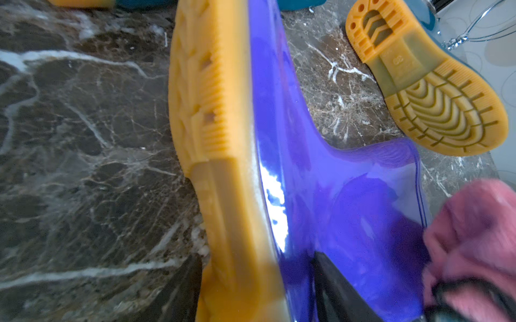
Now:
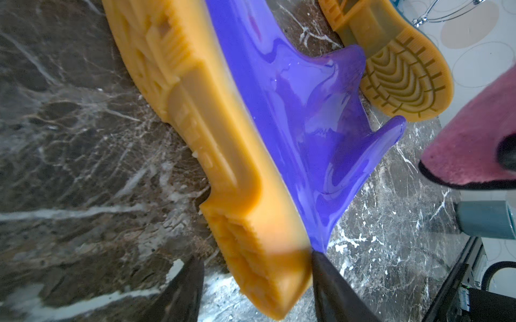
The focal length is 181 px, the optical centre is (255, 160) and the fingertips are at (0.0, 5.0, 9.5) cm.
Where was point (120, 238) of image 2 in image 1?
[153, 296]
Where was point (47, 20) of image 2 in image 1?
[105, 90]
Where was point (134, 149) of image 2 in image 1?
[170, 203]
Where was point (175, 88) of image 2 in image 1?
[201, 164]
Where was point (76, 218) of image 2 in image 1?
[116, 276]
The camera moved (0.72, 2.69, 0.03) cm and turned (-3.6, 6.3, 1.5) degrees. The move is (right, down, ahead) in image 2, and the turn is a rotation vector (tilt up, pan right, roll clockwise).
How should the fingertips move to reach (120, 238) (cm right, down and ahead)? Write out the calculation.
Match in image 1: (153, 296)
Lens distortion: small
With the camera's turn undone = (153, 296) rotated by (3.6, -6.3, -1.5) degrees = (134, 290)
Disparity in y = 290 − 238 = 52 px
Pixels from centre = 290 − 160 = 130 px
Depth = (focal length × move down − pixels from centre × move ahead) / disparity = (181 × 2.69 − 130 × 0.03) / 52 = (486.89 − 3.9) / 52 = 482.99 / 52 = 9.3 cm
Right of the camera ≈ -7.0 cm
Down from the camera ≈ 3.8 cm
Offset = (right, down, depth) − fingertips = (-7.0, 3.8, 9.3) − (0.0, 5.0, 9.5) = (-7.0, -1.2, -0.2) cm
Would the fingertips close on that exact spot? no
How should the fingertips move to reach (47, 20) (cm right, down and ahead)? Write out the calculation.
Match in image 1: (105, 90)
Lens distortion: small
With the camera's turn undone = (105, 90) rotated by (3.6, -6.3, -1.5) degrees = (60, 73)
Disparity in y = 73 − 20 = 53 px
Pixels from centre = 73 − 160 = -87 px
Depth = (focal length × move down − pixels from centre × move ahead) / disparity = (181 × 2.69 − (-87) × 0.03) / 53 = (486.89 − (-2.61)) / 53 = 489.5 / 53 = 9.2 cm
Right of the camera ≈ -10.6 cm
Down from the camera ≈ -6.8 cm
Offset = (right, down, depth) − fingertips = (-10.6, -6.8, 9.2) − (0.0, 5.0, 9.5) = (-10.6, -11.8, -0.3) cm
Would the fingertips close on that exact spot? no
